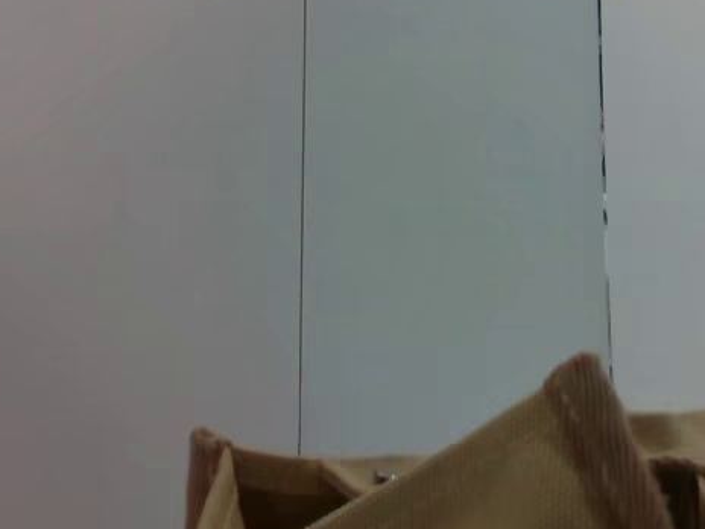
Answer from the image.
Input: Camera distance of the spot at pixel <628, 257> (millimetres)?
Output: It's 991 millimetres away.
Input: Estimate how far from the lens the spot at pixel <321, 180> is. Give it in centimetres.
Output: Its depth is about 69.2 centimetres.
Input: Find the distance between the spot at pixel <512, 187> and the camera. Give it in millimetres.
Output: Estimated at 894 millimetres.
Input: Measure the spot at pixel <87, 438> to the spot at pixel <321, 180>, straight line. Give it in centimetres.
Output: About 26.0 centimetres apart.
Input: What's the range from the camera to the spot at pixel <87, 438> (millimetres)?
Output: The camera is 528 millimetres from the spot at pixel <87, 438>.
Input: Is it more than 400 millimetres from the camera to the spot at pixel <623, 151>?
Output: Yes.
